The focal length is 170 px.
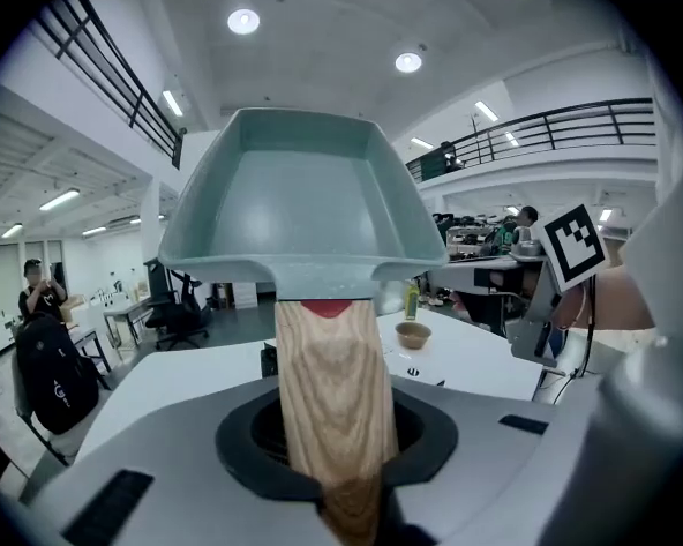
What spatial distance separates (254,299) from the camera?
9.510 feet

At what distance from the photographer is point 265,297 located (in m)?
3.431

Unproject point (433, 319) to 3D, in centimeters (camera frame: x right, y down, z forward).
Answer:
(41.4, 20.3, 72.0)

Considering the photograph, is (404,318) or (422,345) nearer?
(422,345)

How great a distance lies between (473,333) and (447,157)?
4.868 meters

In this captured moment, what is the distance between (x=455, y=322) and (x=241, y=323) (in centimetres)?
258.6

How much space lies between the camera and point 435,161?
389.9cm

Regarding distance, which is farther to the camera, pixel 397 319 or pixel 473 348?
pixel 397 319

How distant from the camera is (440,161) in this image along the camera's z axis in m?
3.778

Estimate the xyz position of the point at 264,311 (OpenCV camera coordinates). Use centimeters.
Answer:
(-131.3, 65.1, 276.5)

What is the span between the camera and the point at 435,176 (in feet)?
13.065

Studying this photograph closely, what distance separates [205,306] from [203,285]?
365 millimetres

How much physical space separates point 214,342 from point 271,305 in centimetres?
135.8

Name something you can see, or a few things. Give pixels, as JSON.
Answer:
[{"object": "pan", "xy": [307, 204]}, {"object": "handle", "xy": [332, 389]}]

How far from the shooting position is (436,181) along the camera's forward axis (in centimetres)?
375.3

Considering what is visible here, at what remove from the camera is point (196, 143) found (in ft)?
7.777

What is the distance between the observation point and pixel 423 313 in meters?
0.792
